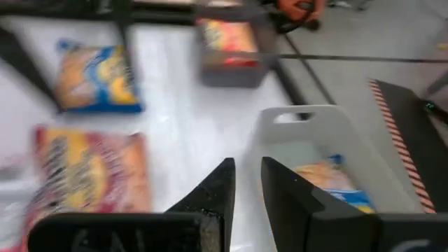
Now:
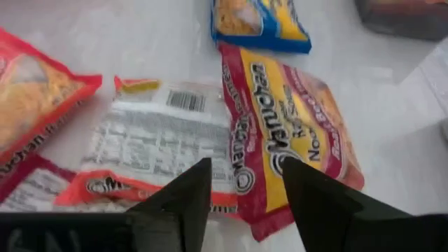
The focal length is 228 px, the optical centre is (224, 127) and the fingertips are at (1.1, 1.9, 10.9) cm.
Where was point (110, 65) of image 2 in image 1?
out of view
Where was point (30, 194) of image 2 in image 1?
out of view
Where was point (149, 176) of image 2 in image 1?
out of view
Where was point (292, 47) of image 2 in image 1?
[127, 109]
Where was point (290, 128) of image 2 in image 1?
[74, 185]
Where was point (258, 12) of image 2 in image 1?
[93, 86]
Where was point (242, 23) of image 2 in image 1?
[76, 98]
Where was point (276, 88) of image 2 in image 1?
[73, 154]
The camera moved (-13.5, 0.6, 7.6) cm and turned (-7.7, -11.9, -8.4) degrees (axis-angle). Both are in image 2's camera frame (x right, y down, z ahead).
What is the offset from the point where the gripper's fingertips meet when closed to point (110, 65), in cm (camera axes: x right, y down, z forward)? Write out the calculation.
Match in image 1: out of view, so can't triangulate
Estimated depth ~ 22.9 cm
Right of the camera ~ -11.6 cm
Down from the camera ~ -6.3 cm
From the fingertips = (right, down, depth) - fingertips = (-11.6, -6.3, 22.9) - (1.1, 1.9, 10.9) = (-12.7, -8.2, 12.0) cm
Between the fingers? no
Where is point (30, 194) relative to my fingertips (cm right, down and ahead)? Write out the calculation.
Match in image 1: out of view, so can't triangulate
Estimated depth ~ 13.6 cm
Right of the camera ~ -11.8 cm
Down from the camera ~ 4.1 cm
From the fingertips = (right, down, depth) - fingertips = (-11.8, 4.1, 13.6) - (1.1, 1.9, 10.9) = (-12.9, 2.2, 2.7) cm
Between the fingers? no
